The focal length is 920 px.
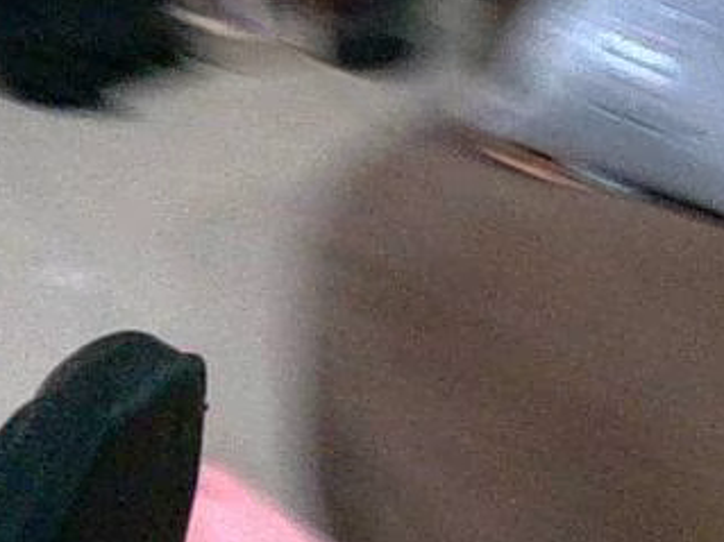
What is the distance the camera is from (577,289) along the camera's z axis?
48.7cm

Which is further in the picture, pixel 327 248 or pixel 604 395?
pixel 327 248

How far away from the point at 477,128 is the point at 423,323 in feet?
0.630

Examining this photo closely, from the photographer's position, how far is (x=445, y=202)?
56.3 cm

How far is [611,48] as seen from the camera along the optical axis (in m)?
0.546

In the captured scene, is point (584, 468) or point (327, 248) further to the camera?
point (327, 248)

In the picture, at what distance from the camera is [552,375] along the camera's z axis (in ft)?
1.443

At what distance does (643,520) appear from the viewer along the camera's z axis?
37.7 centimetres

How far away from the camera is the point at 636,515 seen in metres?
0.378

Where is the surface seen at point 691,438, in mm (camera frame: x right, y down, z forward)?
(150, 77, 404)

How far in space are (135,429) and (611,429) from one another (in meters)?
0.363

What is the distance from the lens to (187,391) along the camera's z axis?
0.316 feet

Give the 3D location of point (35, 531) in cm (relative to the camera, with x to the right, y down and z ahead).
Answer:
(-2.2, 1.8, 6.4)

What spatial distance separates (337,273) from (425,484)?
0.156 meters

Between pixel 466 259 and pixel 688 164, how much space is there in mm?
153

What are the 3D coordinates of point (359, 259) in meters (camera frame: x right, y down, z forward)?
(0.000, -0.006, 0.533)

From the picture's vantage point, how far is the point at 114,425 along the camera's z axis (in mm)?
76

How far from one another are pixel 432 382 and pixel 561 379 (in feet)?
0.207

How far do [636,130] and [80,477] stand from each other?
52.5 cm

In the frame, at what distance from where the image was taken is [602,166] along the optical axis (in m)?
0.576
